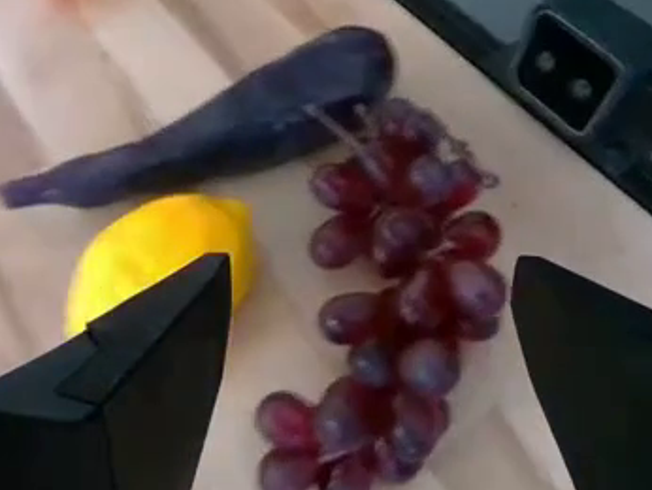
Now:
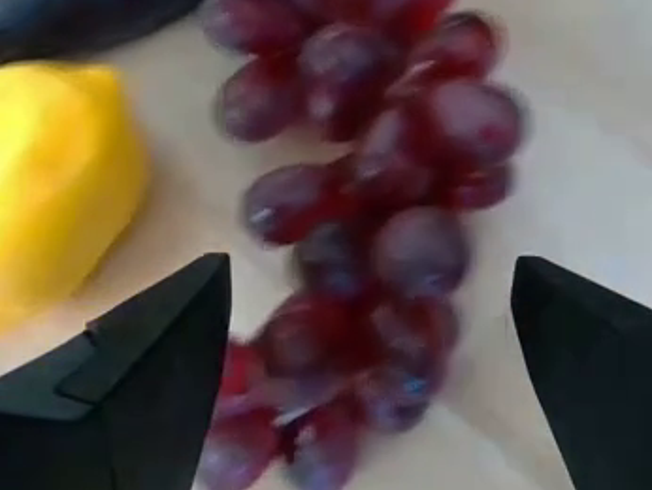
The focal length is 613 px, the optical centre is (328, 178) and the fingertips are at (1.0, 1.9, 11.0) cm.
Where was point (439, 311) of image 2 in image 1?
[435, 405]
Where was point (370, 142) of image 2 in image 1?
[407, 289]
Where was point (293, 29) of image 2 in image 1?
[369, 200]
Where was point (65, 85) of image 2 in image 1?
[216, 214]
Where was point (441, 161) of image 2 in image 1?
[450, 310]
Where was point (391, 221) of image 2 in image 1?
[413, 344]
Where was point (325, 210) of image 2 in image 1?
[372, 329]
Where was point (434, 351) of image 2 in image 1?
[429, 431]
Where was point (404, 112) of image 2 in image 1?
[431, 274]
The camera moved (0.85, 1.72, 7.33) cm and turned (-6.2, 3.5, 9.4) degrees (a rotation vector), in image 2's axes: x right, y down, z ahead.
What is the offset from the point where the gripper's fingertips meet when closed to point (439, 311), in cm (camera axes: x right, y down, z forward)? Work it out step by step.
In image 1: (435, 405)
Lens distortion: small, but the shift is too small to rely on once the turn is undone
Estimated depth ≈ 11.0 cm
Right of the camera = (x - centre x) · depth / focal length = (439 - 328) · 11.0 / 613 = 2.0 cm
Down from the camera = (y - centre y) · depth / focal length = (311 - 178) · 11.0 / 613 = 2.4 cm
Offset = (right, down, depth) - fingertips = (2.0, 2.4, 11.0) - (1.0, 1.9, 11.0) = (1.0, 0.5, 0.0) cm
Between the fingers? yes
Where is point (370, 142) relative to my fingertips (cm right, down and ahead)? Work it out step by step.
In image 1: (407, 289)
Lens distortion: small
With the camera's turn undone = (407, 289) rotated by (6.2, -3.5, -9.4) degrees = (380, 210)
Shift in y = 210 - 142 = 68 px
Pixels from centre = 210 - 178 = 32 px
Depth = (focal length · move down - pixels from centre · move ahead) / shift = (613 · 1.72 - 32 · 7.33) / 68 = (1054.36 - 234.56) / 68 = 819.8 / 68 = 12.1 cm
Right of the camera = (x - centre x) · depth / focal length = (370 - 328) · 12.1 / 613 = 0.8 cm
Down from the camera = (y - centre y) · depth / focal length = (142 - 178) · 12.1 / 613 = -0.7 cm
Offset = (right, down, depth) - fingertips = (0.8, -0.7, 12.1) - (1.0, 1.9, 11.0) = (-0.2, -2.6, 1.1) cm
Between the fingers? no
